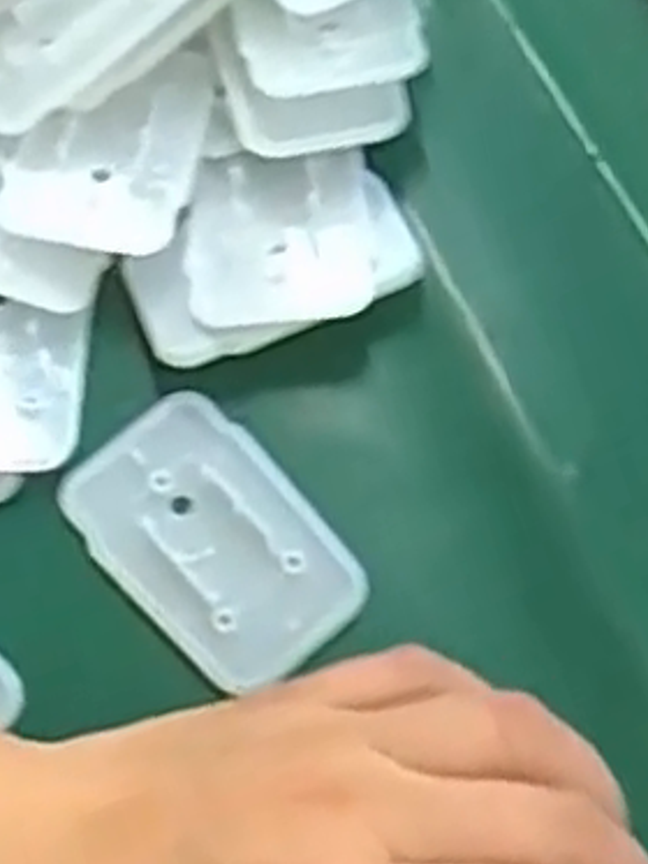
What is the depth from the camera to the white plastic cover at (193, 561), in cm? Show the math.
Edges: (113, 437), (314, 658)
True span parallel to the image plane ≈ 6.9 cm
Span in pixels = √((314 − 113)² + (658 − 437)²) = 299 px
Focal length ≈ 1450 px
Depth = focal length × true span ÷ span in pixels = 1450 × 6.9 ÷ 299 = 33.5 cm
